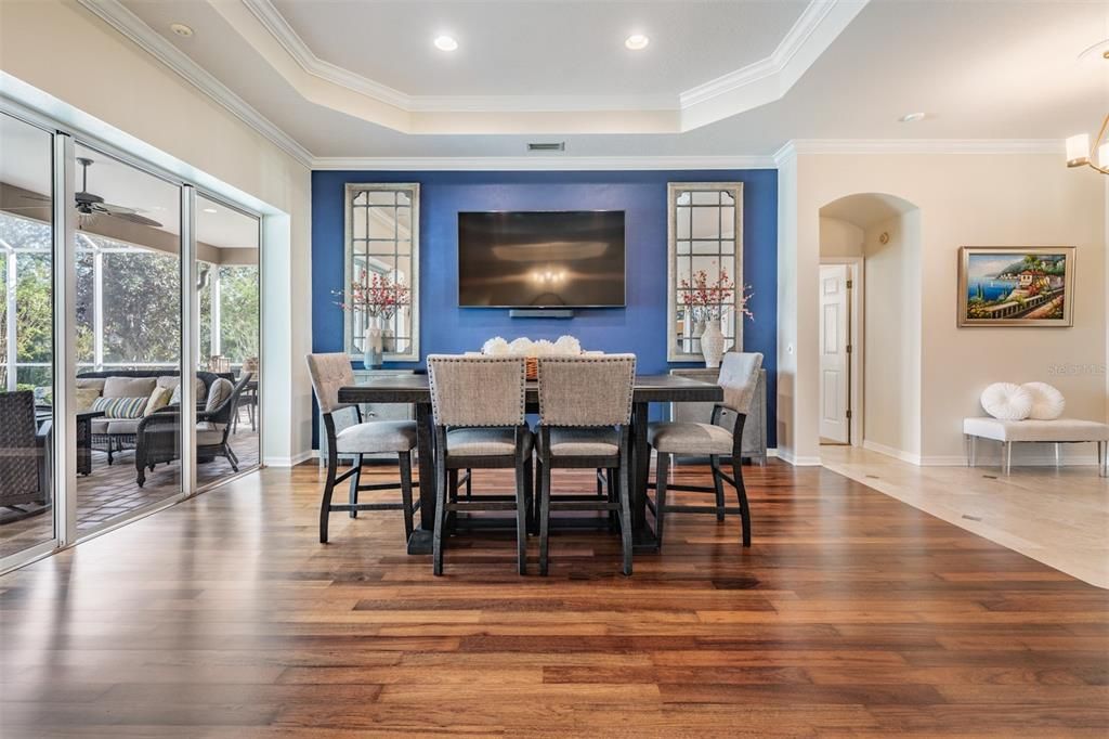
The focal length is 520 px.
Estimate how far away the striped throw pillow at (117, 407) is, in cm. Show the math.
Opposite edges: (92, 408), (145, 407)
Actual span ≈ 31.4 cm
Span in pixels = √((145 − 92)² + (408 − 407)²) = 53 px
Depth = focal length × actual span ÷ span in pixels = 520 × 31.4 ÷ 53 = 308.1 cm
